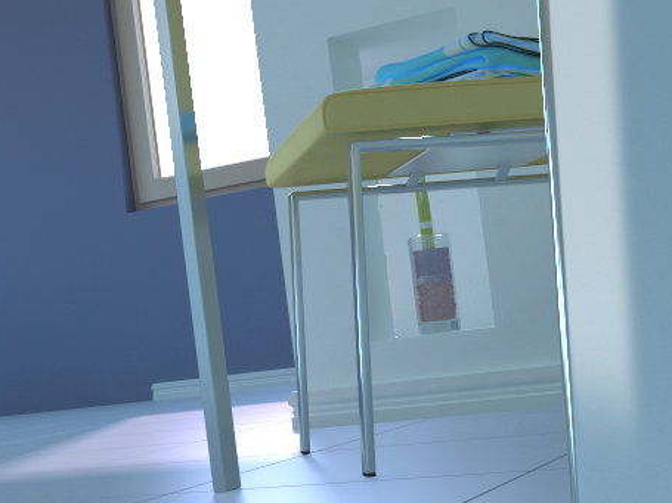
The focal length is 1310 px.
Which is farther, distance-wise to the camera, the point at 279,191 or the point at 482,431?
the point at 279,191

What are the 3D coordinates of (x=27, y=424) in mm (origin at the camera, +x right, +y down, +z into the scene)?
(-949, 530, 3947)

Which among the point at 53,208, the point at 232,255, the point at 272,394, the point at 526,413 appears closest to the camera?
the point at 526,413

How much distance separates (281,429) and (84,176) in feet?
9.84

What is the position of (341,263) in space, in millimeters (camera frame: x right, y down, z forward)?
(9, 20, 2115)

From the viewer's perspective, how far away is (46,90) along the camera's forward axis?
5073 millimetres

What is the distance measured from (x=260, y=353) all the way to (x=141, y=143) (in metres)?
0.94

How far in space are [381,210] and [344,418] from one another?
1.46ft

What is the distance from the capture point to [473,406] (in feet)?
6.58

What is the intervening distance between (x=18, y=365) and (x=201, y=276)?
158 inches

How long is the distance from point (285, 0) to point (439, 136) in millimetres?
915

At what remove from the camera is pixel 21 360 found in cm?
512

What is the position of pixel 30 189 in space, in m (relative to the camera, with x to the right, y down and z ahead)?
(-1.20, -0.25, 5.10)

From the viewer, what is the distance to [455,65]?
143 centimetres

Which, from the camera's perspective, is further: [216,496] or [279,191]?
[279,191]

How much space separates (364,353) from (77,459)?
916 millimetres

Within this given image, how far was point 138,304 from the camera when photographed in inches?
192

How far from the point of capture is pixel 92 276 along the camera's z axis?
4978 mm

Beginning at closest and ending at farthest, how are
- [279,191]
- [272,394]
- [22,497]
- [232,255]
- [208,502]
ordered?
[208,502] < [22,497] < [279,191] < [272,394] < [232,255]

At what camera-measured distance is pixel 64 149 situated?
504 centimetres

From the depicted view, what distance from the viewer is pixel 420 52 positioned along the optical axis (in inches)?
92.1

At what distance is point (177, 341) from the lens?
189 inches

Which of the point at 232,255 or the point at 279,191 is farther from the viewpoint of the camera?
the point at 232,255
